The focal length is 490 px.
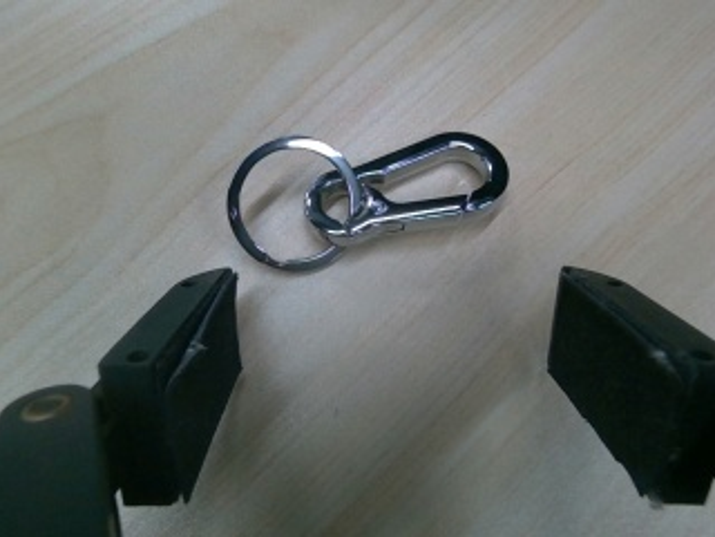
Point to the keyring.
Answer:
(367, 200)

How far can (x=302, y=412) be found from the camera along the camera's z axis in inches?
4.20

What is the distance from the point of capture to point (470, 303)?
11.5cm

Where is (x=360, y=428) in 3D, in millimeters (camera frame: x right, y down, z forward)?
(1, 35, 107)

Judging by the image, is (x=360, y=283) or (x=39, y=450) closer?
(x=39, y=450)

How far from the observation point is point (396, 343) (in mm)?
112

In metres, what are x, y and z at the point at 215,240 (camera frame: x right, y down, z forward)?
(-0.034, -0.007, 0.114)

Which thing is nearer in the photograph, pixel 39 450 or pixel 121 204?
pixel 39 450

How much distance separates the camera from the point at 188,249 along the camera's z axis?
113 mm

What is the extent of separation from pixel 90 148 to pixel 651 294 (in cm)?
14.2

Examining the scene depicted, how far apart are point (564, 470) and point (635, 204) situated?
0.223ft

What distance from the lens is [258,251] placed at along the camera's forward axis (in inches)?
4.38

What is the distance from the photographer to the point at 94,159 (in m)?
0.117

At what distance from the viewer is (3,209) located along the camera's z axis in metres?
0.112

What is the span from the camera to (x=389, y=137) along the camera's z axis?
0.406 feet

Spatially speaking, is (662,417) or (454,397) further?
(454,397)

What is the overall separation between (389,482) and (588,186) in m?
0.087
